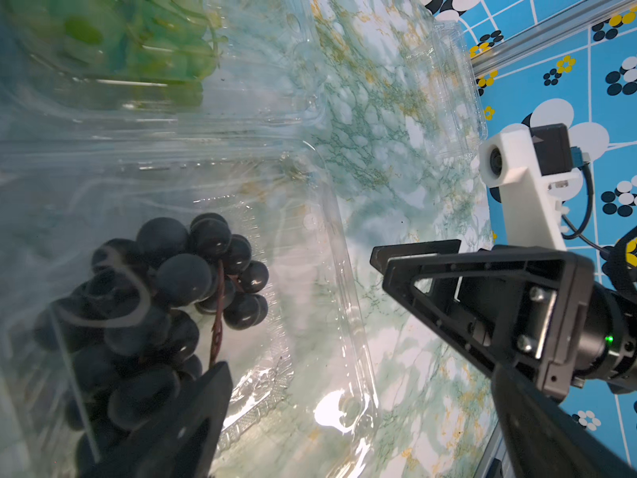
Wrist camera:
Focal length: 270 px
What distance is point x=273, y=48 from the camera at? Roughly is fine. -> 8 in from the camera.
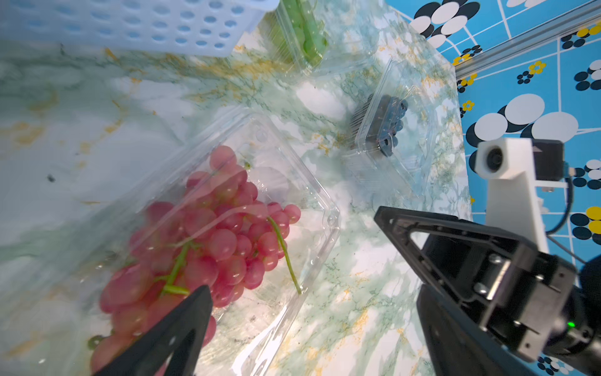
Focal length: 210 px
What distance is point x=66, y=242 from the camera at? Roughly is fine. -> 5 in from the camera.
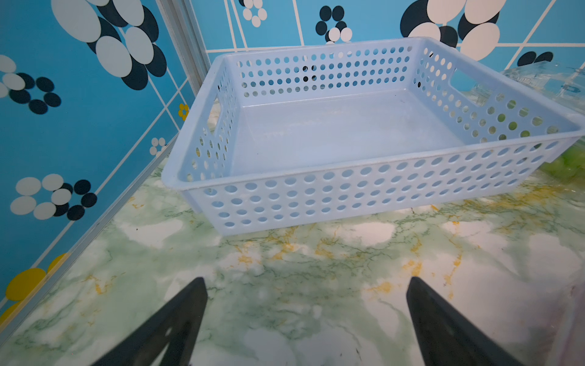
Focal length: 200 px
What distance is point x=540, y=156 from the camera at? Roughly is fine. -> 7 in from the camera.
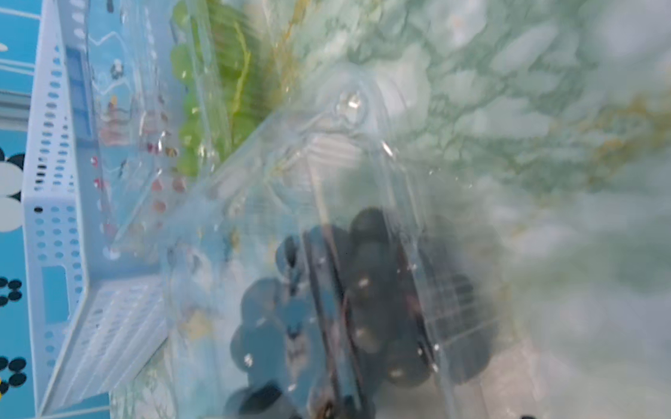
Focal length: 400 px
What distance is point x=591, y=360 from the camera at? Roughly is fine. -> 4 in from the camera.
